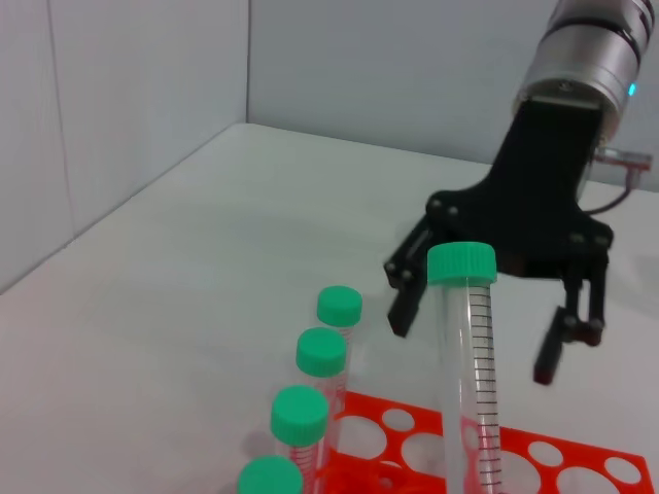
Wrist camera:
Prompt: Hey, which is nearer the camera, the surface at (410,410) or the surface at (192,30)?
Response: The surface at (410,410).

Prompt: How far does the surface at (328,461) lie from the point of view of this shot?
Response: 29.3cm.

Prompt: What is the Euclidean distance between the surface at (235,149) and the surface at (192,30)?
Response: 15.2cm.

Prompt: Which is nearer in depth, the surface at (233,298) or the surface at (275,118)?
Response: The surface at (233,298).

